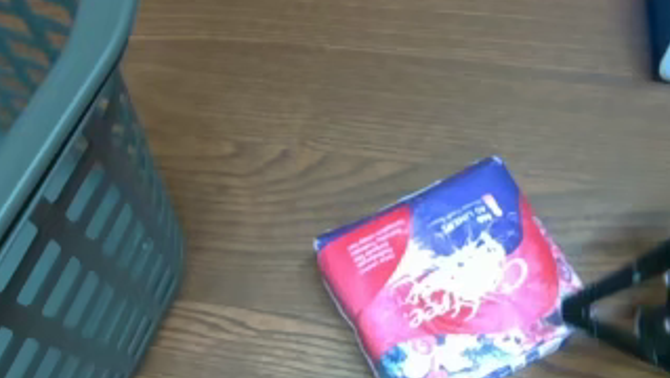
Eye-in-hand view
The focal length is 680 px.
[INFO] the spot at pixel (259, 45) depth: 21.5 inches.
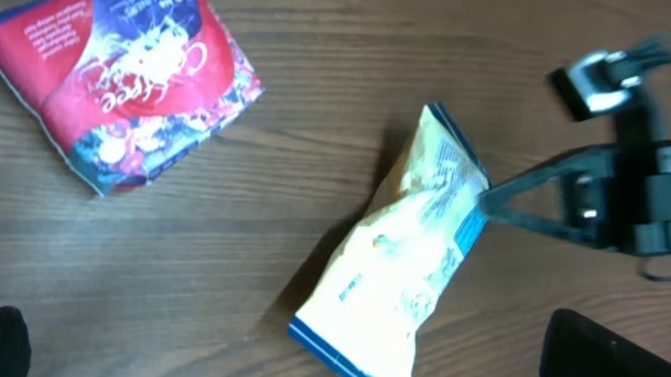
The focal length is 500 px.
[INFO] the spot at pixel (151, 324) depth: 13.2 inches.
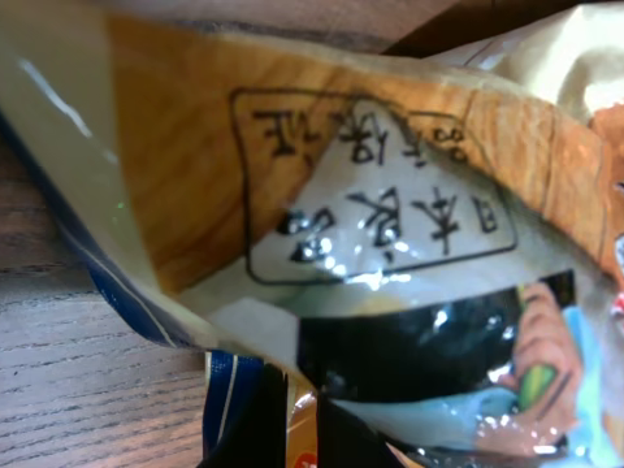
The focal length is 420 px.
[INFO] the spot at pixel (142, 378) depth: 4.1 inches.
